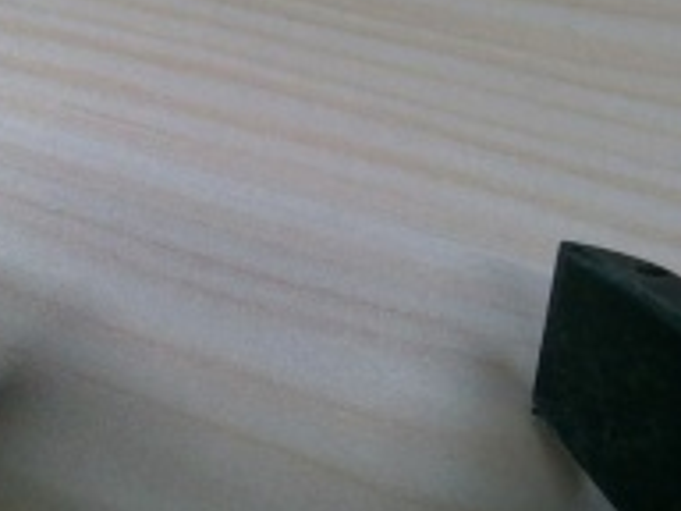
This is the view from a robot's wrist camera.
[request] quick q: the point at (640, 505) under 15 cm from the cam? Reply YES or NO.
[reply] YES.
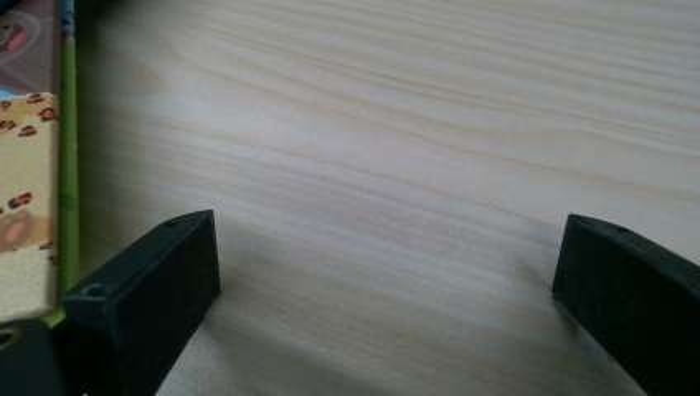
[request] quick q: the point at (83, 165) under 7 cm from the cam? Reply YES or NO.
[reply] NO.
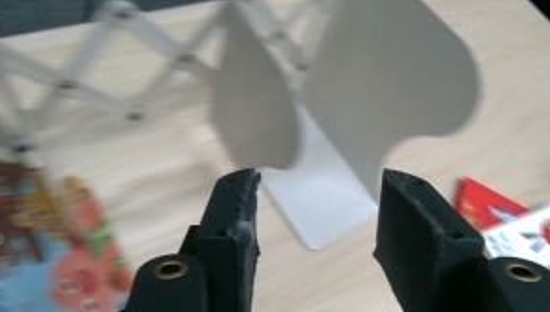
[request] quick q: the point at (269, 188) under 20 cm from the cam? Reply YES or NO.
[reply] NO.
